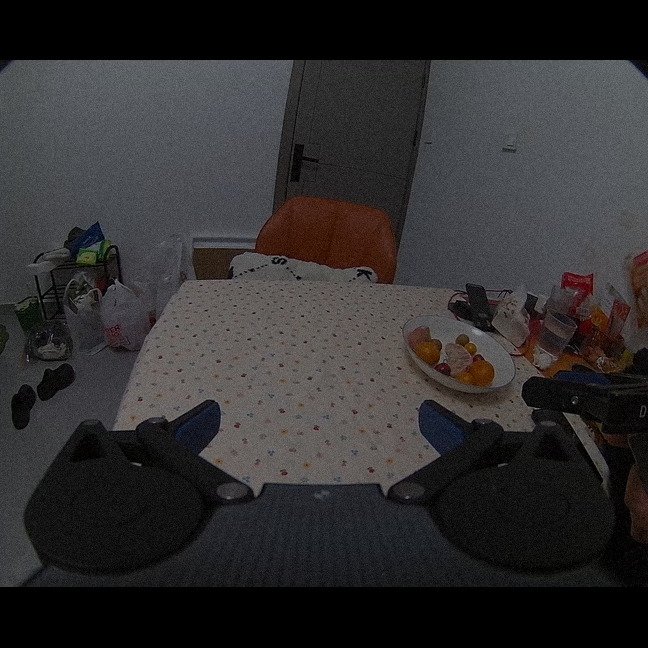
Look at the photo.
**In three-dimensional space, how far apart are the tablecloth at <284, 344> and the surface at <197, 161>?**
around 1.57 metres

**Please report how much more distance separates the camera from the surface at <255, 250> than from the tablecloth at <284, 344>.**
around 0.52 metres

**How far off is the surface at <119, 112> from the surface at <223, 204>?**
around 0.97 metres

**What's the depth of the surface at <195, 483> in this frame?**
around 0.06 metres

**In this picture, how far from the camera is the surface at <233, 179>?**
around 1.57 metres

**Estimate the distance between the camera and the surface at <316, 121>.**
around 1.48 metres

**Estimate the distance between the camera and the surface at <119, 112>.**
around 1.13 metres

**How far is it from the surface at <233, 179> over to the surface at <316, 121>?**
around 0.61 metres

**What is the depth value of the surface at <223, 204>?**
around 1.64 metres

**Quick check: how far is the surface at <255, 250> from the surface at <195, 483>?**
around 0.99 metres

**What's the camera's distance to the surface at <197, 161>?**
around 1.46 metres

